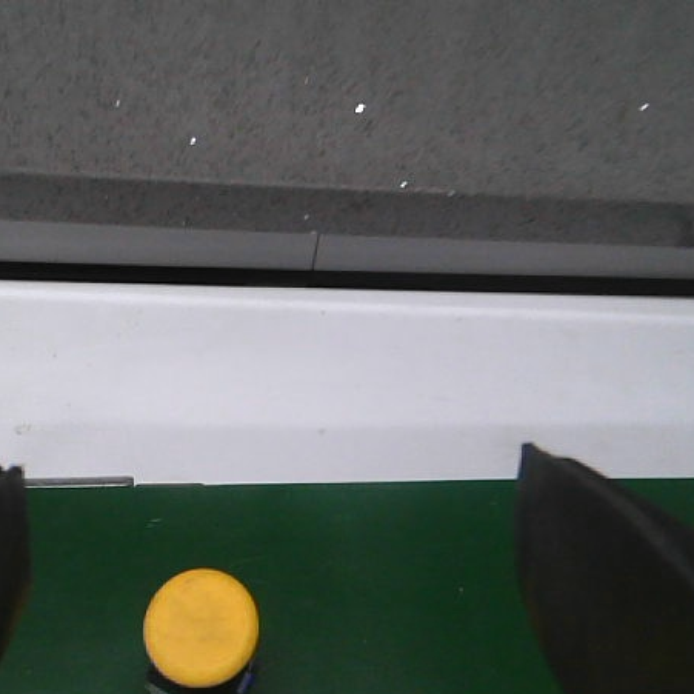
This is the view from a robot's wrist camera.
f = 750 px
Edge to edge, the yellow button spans 3.9 centimeters.
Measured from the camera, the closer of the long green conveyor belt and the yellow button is the yellow button.
